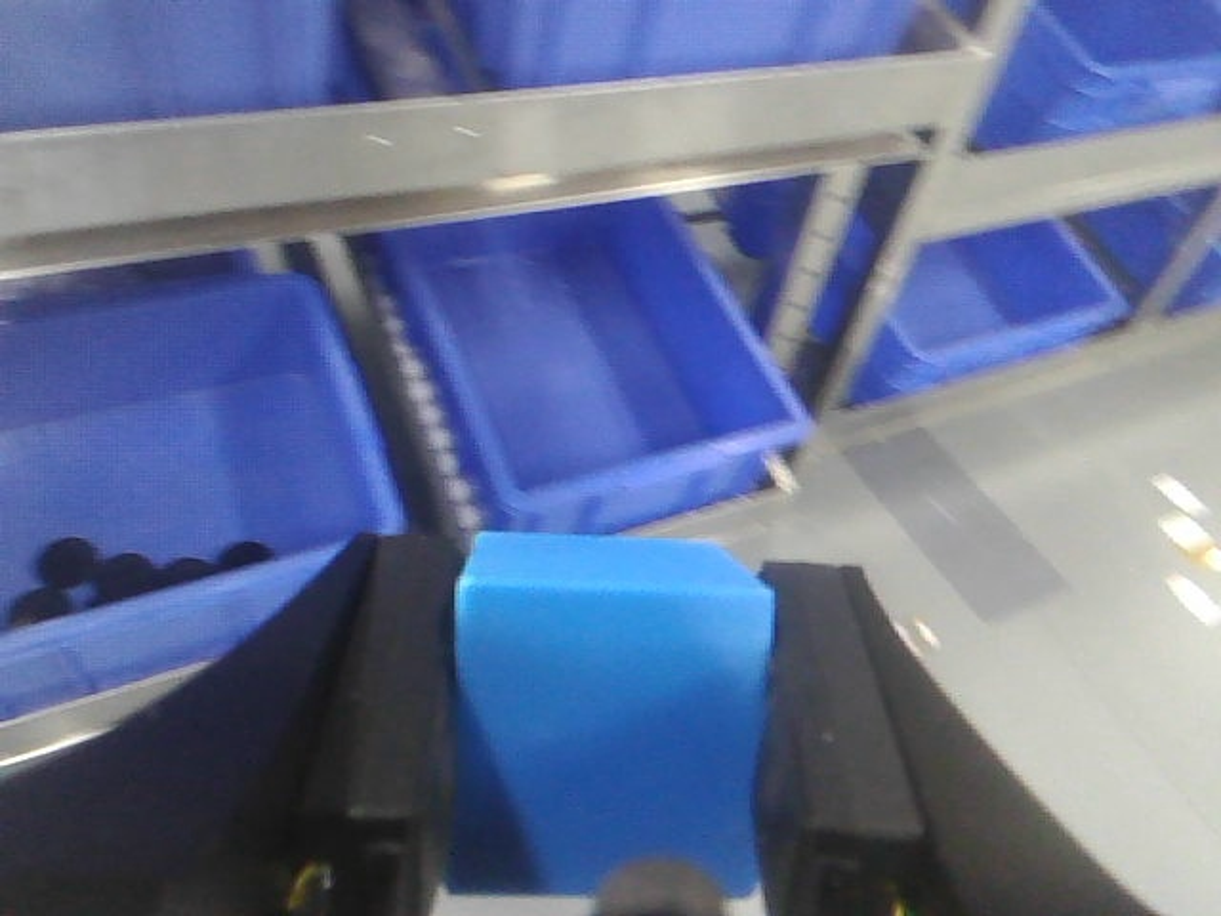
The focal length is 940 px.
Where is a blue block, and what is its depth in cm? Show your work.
Pixel: (611, 708)
Opposite edges: (608, 874), (616, 536)
Size in pixels = √((616 − 608)² + (874 − 536)²) = 338 px
Actual size ≈ 4.0 cm
Distance from the camera = focal length × actual size / size in pixels = 940 × 4.0 / 338 = 11.1 cm
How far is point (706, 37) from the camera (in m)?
0.655
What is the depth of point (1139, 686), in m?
1.226
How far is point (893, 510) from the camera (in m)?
1.391
